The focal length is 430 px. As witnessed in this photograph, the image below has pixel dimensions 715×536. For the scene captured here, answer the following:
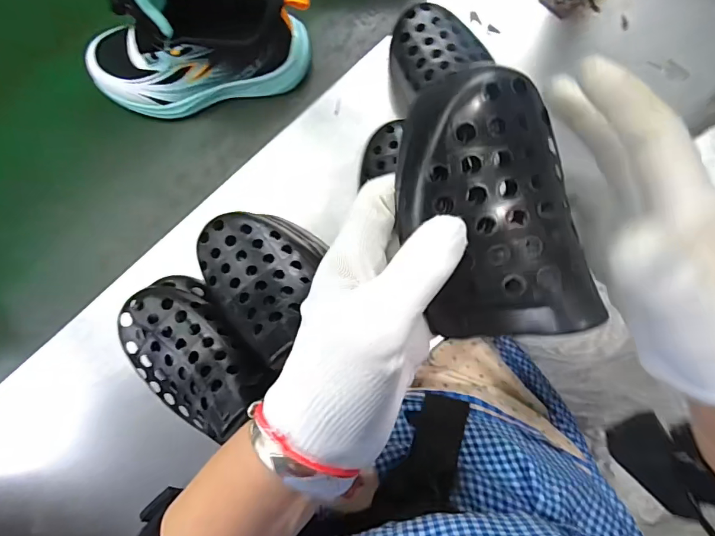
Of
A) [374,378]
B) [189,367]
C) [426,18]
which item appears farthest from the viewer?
[426,18]

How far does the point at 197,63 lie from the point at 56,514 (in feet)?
1.389

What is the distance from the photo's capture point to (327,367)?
0.588 feet

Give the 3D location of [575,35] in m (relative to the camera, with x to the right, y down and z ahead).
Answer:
(0.197, -0.212, 0.402)

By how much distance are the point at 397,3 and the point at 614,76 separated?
0.990 ft

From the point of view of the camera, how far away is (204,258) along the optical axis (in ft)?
1.032

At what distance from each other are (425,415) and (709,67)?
38.0 centimetres

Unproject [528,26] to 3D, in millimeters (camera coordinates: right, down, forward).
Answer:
(155, -221, 401)

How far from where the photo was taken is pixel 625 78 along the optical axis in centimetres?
18.8

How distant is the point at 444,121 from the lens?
0.188 meters

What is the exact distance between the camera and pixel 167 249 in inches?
15.30

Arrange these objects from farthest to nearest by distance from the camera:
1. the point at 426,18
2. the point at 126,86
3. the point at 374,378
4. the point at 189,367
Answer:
the point at 126,86 → the point at 426,18 → the point at 189,367 → the point at 374,378

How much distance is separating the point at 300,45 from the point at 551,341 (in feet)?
1.173

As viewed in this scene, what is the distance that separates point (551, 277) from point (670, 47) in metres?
0.339

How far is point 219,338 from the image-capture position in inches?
11.99

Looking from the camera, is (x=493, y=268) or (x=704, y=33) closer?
(x=493, y=268)

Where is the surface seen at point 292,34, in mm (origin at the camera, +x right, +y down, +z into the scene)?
(-59, -208, 375)

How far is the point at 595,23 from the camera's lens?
0.398 meters

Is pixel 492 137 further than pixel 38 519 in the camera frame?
No

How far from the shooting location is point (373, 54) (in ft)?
1.316

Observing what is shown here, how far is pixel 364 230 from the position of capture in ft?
0.668

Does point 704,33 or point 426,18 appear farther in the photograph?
point 704,33

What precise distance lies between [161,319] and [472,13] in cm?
37.8
